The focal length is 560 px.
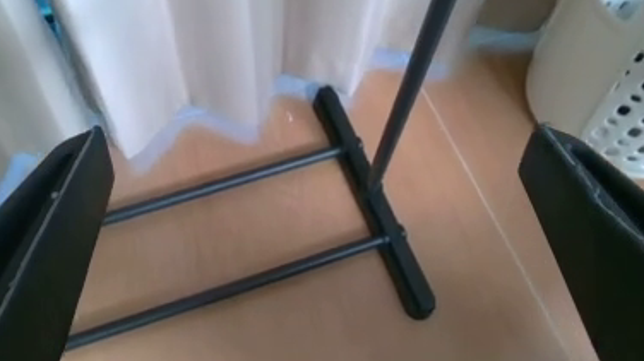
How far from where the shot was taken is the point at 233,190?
2.972ft

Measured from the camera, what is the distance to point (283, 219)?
0.89 meters

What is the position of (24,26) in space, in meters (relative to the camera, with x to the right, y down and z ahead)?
(-0.321, -0.167, 0.577)

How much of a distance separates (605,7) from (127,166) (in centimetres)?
73.7

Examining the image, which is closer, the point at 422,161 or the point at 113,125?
the point at 113,125

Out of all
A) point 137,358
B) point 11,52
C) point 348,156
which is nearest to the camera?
point 11,52

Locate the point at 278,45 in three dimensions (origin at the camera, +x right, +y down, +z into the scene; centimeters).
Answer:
(-7.0, -21.1, 86.7)

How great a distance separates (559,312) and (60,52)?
30.82 inches

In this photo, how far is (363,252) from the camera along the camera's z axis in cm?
86.8

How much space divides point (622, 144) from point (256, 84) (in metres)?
0.57

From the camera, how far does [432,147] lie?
984mm

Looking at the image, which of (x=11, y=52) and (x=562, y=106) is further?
(x=562, y=106)

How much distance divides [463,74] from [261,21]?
476 millimetres

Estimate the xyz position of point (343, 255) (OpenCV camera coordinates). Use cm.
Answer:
(2.9, 11.3, 85.4)

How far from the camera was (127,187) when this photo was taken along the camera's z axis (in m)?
0.89

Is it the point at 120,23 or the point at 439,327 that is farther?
the point at 439,327

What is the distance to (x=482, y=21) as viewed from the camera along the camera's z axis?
3.469 ft

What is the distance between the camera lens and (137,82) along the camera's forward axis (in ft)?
2.49

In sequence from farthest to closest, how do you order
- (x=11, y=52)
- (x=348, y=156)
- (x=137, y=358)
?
(x=348, y=156) > (x=137, y=358) > (x=11, y=52)

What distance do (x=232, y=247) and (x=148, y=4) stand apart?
377 mm

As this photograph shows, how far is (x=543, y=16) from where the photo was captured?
104.2cm

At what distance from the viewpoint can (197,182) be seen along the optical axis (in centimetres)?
91.1

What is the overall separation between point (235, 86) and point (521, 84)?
0.55m
